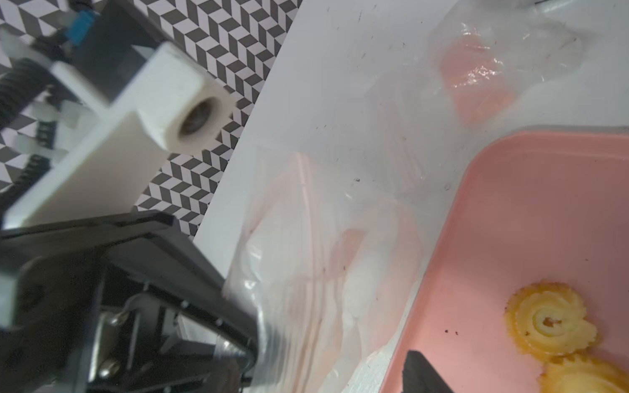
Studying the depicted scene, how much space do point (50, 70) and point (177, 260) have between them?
0.081 meters

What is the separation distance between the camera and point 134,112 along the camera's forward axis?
97 mm

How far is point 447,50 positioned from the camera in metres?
0.277

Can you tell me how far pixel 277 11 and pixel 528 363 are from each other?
25.83 inches

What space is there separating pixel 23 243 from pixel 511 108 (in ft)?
0.924

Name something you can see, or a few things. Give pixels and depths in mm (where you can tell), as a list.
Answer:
- bag [338, 275]
- swirl [551, 324]: 158 mm

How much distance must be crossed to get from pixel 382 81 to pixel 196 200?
0.439 metres

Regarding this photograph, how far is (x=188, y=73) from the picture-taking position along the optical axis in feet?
0.316

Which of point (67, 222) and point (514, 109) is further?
point (514, 109)

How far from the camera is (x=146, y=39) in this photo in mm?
96

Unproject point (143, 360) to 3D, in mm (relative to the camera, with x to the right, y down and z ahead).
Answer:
(-71, 64, 109)

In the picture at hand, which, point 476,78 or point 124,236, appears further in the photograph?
point 476,78

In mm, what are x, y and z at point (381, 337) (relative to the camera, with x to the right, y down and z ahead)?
(52, 103, 220)

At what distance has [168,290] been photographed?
4.03 inches

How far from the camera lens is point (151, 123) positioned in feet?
0.318

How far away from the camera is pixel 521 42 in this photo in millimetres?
234

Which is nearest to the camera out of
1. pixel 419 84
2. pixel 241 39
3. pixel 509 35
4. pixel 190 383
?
pixel 190 383

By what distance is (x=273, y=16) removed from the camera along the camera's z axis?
0.596 meters
